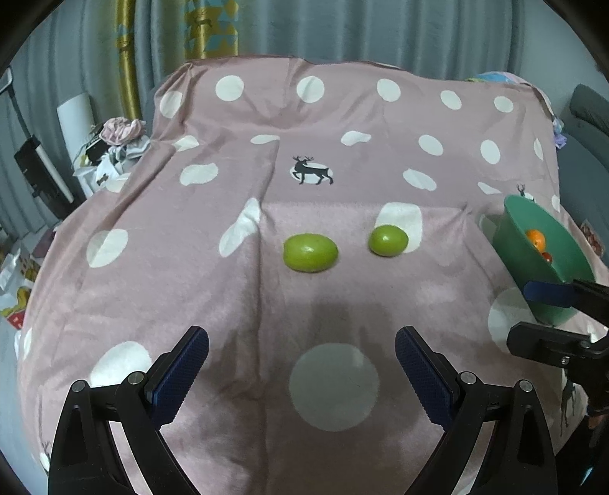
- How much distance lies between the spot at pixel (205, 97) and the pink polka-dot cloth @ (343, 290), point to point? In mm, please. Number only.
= 533
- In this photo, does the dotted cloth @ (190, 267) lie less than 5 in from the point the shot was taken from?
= no
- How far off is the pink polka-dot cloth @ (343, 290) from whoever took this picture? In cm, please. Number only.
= 21.4
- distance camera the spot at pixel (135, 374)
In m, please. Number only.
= 0.061
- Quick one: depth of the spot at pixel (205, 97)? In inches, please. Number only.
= 17.5
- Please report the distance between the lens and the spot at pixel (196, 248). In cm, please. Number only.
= 24.1
